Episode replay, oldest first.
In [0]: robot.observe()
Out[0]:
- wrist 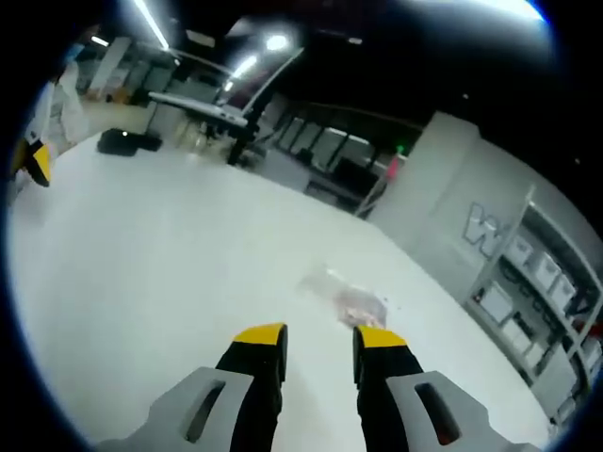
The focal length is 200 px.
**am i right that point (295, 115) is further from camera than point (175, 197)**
yep

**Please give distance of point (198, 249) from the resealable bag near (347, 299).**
The Euclidean distance from point (198, 249) to the resealable bag near (347, 299) measures 0.20 m.

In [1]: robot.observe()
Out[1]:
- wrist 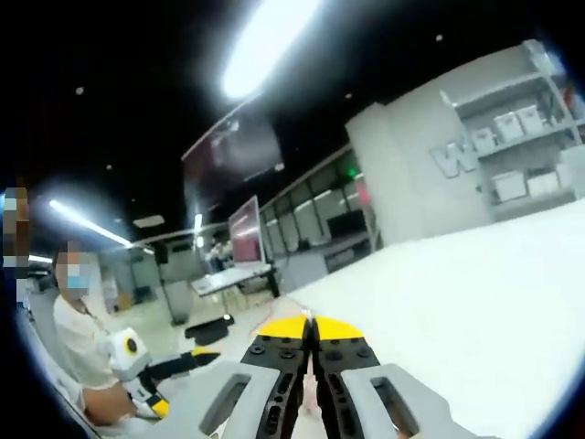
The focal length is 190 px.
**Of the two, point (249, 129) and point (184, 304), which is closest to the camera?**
Measured from the camera, the closer of point (249, 129) and point (184, 304) is point (249, 129).

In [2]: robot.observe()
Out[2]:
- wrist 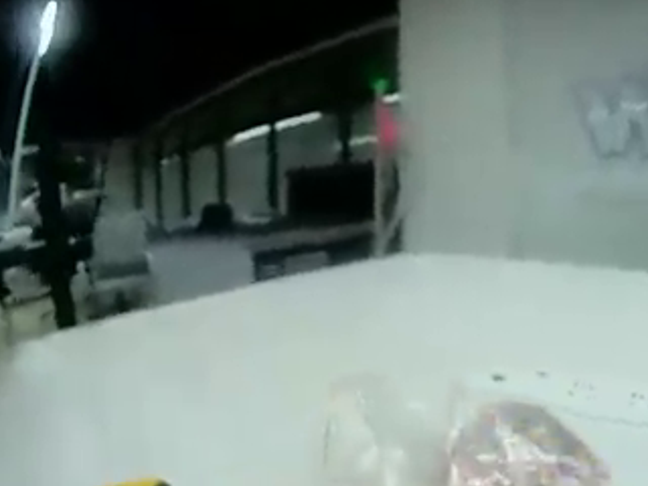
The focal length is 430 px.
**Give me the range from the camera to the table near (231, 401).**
The image puts the table near (231, 401) at a depth of 0.28 m.

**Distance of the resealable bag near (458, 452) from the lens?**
Along the camera's viewing axis, the resealable bag near (458, 452) is 0.17 m out.

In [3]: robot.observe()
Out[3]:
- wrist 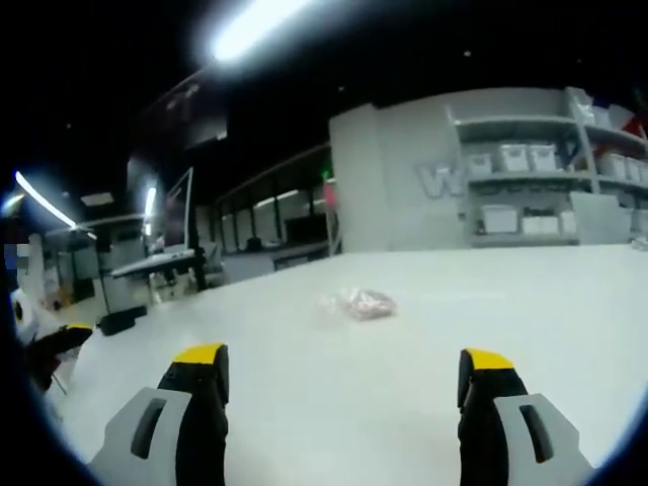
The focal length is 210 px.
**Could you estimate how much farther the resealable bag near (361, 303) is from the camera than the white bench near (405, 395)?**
Depth-wise, the resealable bag near (361, 303) exceeds the white bench near (405, 395) by 0.18 m.

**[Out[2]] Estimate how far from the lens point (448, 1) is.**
Point (448, 1) is at a depth of 2.45 m.

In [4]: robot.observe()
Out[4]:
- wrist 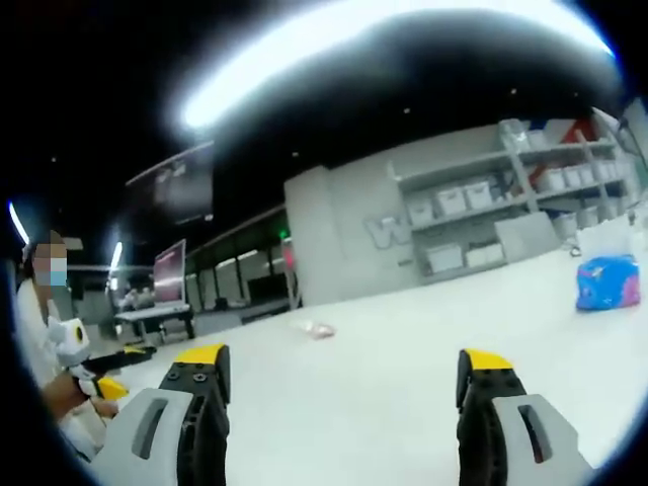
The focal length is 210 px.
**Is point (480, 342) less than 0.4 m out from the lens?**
yep

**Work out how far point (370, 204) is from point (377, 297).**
Straight-line distance, point (370, 204) to point (377, 297): 2.19 m.

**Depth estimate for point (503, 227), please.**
Relative to the camera, point (503, 227) sits at a depth of 1.00 m.

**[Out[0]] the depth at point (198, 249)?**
The estimated depth of point (198, 249) from the camera is 0.19 m.

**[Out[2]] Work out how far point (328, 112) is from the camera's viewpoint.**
From the look of it, point (328, 112) is 3.77 m from the camera.

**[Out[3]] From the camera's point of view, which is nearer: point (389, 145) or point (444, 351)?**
Between point (389, 145) and point (444, 351), the lens is nearest to point (444, 351).

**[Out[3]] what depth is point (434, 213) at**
The depth of point (434, 213) is 1.22 m.

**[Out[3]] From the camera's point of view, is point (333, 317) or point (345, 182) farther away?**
Between point (345, 182) and point (333, 317), the object deeper in the scene is point (345, 182).

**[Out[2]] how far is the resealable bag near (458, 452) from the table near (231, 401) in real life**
The straight-line distance between the table near (231, 401) and the resealable bag near (458, 452) is 0.17 m.

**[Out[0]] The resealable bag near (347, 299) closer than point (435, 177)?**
yep

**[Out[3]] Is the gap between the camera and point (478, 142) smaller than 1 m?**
nope

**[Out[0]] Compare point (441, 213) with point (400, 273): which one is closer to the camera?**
When point (441, 213) and point (400, 273) are compared by distance to the camera, the closer is point (400, 273).

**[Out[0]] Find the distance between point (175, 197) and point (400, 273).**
The vector from point (175, 197) to point (400, 273) has a length of 0.58 m.

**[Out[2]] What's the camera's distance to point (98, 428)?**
The camera depth at point (98, 428) is 0.24 m.

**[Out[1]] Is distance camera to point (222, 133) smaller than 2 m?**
yep

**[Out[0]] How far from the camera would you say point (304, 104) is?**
Point (304, 104) has a depth from the camera of 4.64 m.

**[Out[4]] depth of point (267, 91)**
Measured from the camera, point (267, 91) is 1.66 m away.

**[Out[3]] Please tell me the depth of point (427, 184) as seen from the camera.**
Point (427, 184) lies at roughly 2.48 m from the camera.

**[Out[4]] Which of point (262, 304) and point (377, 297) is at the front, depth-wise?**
Comparing how far point (262, 304) and point (377, 297) are from the camera, the nearer is point (377, 297).

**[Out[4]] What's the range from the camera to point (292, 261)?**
The distance from the camera to point (292, 261) comes out to 3.17 m.

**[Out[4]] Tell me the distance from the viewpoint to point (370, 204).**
Point (370, 204) has a depth from the camera of 3.06 m.

